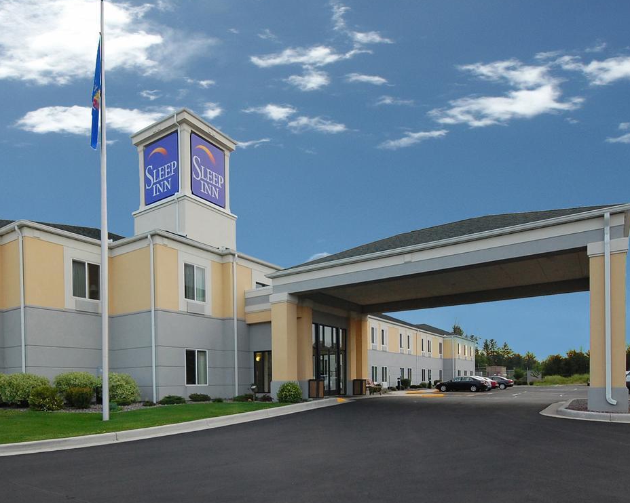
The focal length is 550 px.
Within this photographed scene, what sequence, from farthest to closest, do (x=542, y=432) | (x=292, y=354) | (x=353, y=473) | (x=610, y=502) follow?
(x=292, y=354) > (x=542, y=432) > (x=353, y=473) > (x=610, y=502)

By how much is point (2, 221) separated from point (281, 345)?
13.6 metres

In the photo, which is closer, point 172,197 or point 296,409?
point 296,409

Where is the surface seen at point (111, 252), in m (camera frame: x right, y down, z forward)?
(-9.24, 0.05, 24.78)

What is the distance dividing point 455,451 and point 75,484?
21.8 feet

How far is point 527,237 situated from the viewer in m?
17.8

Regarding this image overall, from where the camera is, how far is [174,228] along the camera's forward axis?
2882 centimetres

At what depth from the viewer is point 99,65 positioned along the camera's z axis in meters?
16.5

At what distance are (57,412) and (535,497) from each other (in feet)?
50.1

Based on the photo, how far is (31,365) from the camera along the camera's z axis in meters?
20.5

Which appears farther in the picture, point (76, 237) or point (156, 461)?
point (76, 237)

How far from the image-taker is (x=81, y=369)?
22349 millimetres

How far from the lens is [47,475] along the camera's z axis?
8.75m

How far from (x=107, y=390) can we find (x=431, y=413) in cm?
1021

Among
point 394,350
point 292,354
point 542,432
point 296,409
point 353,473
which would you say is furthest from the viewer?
point 394,350

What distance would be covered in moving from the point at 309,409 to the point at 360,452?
10749mm

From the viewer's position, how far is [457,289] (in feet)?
84.8

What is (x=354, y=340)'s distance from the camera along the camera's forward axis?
99.1 feet

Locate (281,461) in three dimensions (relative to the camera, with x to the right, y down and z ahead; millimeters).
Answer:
(-597, 3734, 9696)

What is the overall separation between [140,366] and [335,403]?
839cm

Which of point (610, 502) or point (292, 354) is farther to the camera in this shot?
point (292, 354)

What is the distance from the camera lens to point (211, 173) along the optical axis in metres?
31.1

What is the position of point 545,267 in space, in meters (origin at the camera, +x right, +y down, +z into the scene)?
(8.91, 0.62, 21.16)
